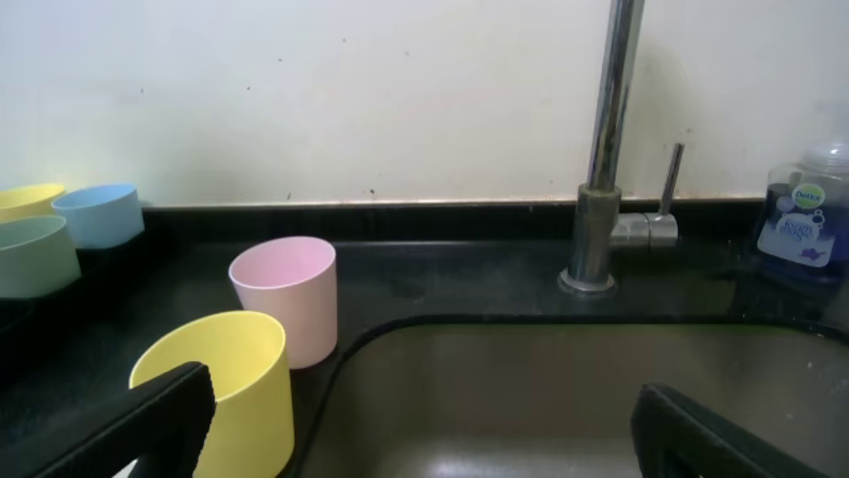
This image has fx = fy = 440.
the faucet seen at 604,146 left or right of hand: Right
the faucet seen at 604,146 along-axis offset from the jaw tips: 30.3 centimetres
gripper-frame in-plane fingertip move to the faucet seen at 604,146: 15.1 centimetres right, 2.8 centimetres down
